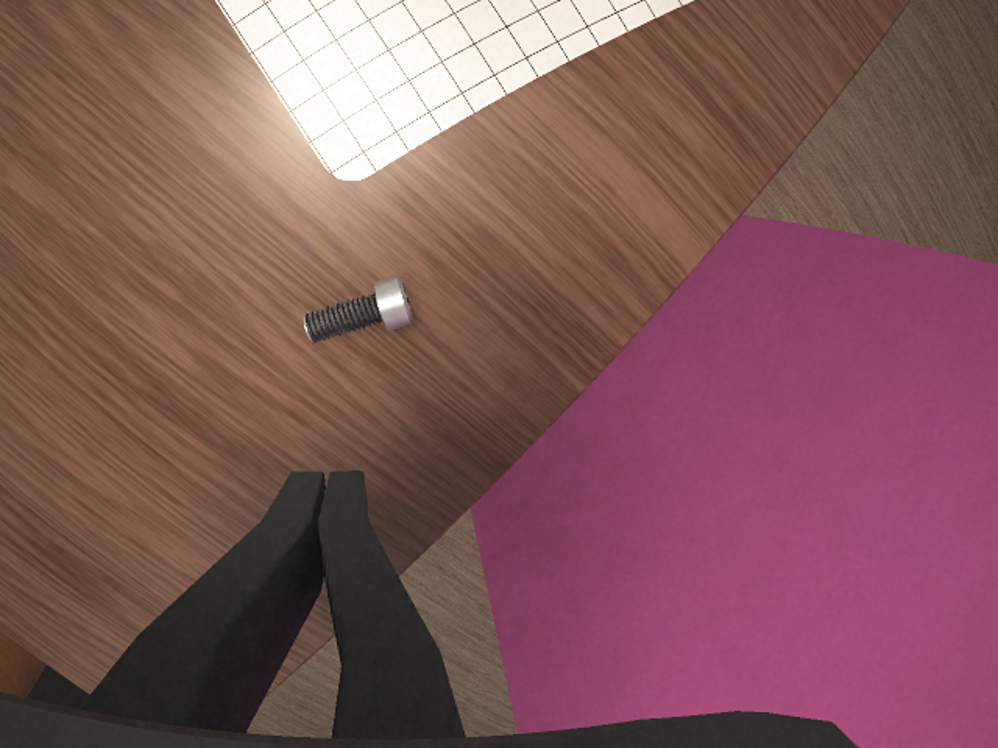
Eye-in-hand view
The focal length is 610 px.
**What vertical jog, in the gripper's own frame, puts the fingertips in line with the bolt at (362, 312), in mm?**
9 mm up in the wrist view.

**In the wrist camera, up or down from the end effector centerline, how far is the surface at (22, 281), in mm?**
I'd say 25 mm up.

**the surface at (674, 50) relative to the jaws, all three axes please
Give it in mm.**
It's 117 mm right, 111 mm up and 133 mm forward.

